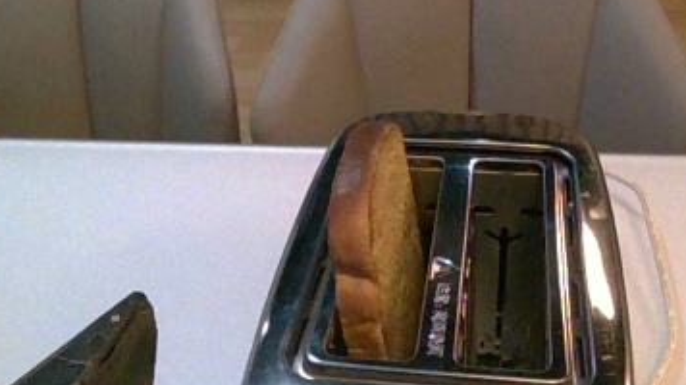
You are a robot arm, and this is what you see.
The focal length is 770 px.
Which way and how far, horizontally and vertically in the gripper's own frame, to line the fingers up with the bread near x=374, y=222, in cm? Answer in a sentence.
The sideways and vertical offset from the gripper's axis to the bread near x=374, y=222 is 2.2 cm to the left and 11.5 cm down.
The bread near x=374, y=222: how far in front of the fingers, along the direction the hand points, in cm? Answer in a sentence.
The bread near x=374, y=222 lies ahead of the gripper tips, along the gripper axis, by 18.6 cm.
